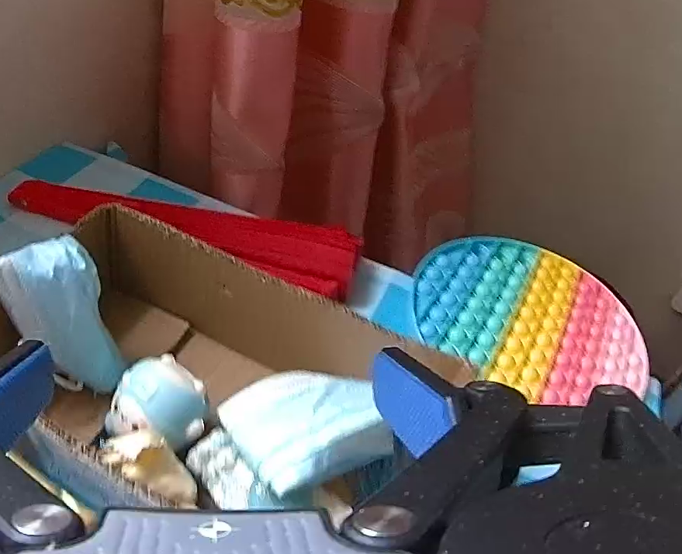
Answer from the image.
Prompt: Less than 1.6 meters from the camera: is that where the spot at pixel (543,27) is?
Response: Yes.

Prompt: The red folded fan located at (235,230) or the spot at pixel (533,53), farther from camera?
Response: The spot at pixel (533,53).

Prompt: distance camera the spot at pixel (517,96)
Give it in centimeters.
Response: Approx. 96.5 centimeters.

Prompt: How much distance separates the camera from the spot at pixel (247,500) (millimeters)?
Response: Approx. 249 millimeters.

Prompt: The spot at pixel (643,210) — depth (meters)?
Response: Approx. 0.988 meters.

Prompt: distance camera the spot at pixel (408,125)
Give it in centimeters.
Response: Approx. 72.2 centimeters.

